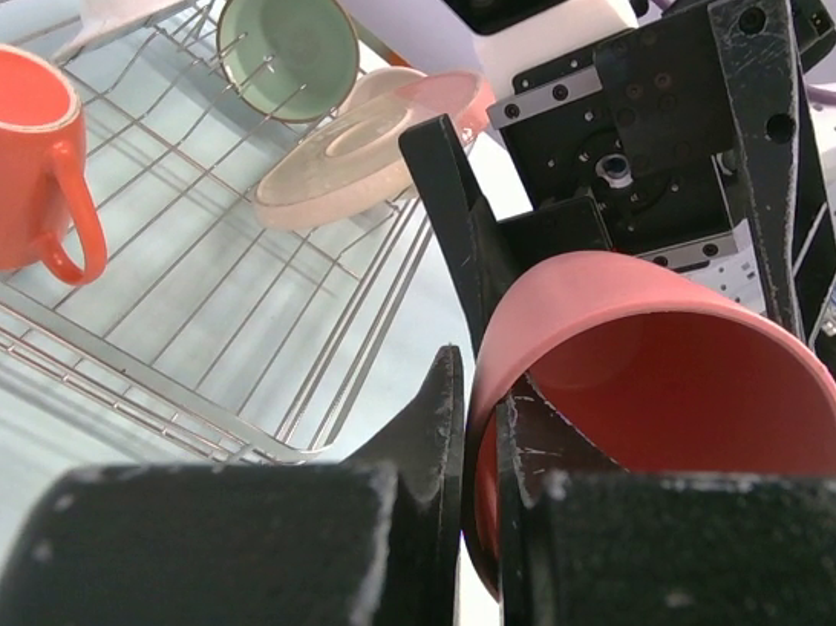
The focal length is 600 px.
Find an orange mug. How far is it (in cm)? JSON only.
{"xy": [32, 147], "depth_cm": 28.5}
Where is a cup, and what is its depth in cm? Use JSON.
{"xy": [668, 377], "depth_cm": 18.2}
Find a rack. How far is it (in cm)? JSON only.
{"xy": [224, 300], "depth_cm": 44.0}
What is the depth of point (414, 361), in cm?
52.8
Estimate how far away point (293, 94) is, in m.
0.53
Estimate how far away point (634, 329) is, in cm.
19.5
